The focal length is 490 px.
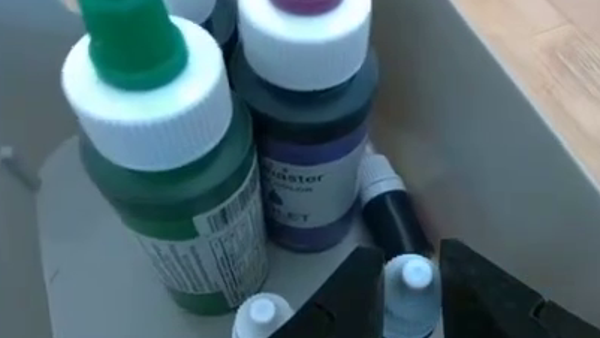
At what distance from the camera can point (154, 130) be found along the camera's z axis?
0.090 meters

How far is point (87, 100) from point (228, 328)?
98mm

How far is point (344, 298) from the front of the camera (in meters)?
0.075

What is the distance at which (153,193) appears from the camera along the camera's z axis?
0.102 m

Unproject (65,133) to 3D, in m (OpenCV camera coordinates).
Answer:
(-0.090, -0.014, 0.201)

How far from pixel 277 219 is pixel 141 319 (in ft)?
0.180

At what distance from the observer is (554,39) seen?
0.239m

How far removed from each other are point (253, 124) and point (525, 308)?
3.06 inches

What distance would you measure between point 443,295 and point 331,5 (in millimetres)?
63

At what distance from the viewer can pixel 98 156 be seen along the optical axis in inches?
4.03

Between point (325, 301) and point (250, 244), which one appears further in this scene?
point (250, 244)

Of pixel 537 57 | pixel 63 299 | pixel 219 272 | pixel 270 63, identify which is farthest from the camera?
pixel 537 57

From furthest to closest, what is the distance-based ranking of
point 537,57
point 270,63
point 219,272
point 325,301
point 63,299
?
point 537,57, point 63,299, point 219,272, point 270,63, point 325,301

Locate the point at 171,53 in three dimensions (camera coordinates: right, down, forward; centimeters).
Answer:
(-2.2, -2.1, 9.0)

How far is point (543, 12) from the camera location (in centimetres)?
25.1

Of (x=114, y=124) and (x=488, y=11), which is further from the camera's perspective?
(x=488, y=11)

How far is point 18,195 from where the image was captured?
179mm

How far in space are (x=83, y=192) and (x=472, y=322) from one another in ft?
0.515

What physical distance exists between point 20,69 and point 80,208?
0.052 metres

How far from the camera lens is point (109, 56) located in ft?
0.281

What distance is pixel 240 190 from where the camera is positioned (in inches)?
4.49

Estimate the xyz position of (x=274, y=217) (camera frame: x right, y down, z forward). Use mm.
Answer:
(-8, 16, 160)

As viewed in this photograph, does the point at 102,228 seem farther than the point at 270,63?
Yes
